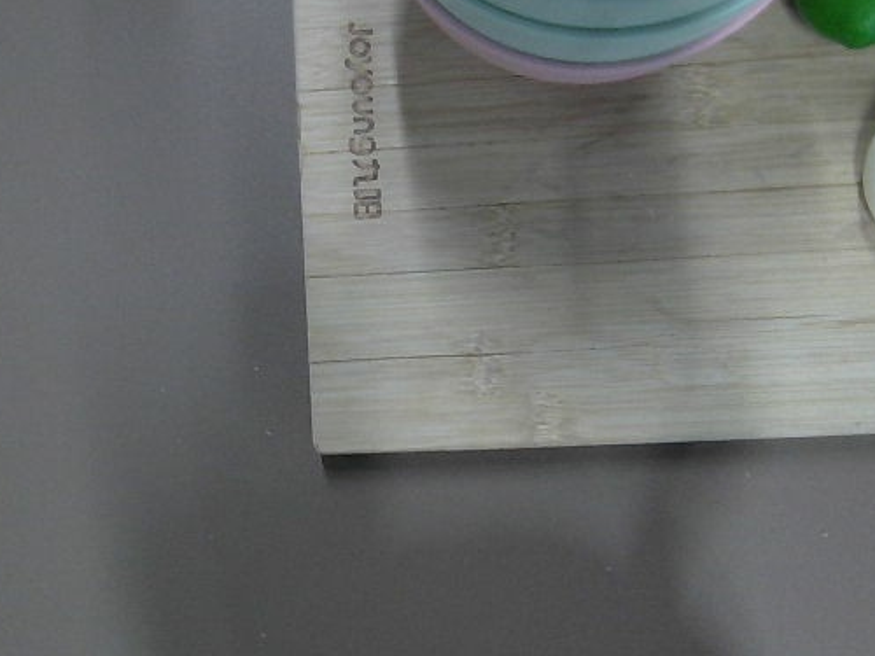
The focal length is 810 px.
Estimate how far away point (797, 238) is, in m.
0.28
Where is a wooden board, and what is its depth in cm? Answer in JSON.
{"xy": [648, 259], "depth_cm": 28.5}
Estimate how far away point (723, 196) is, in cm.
28.3
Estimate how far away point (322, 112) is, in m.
0.29
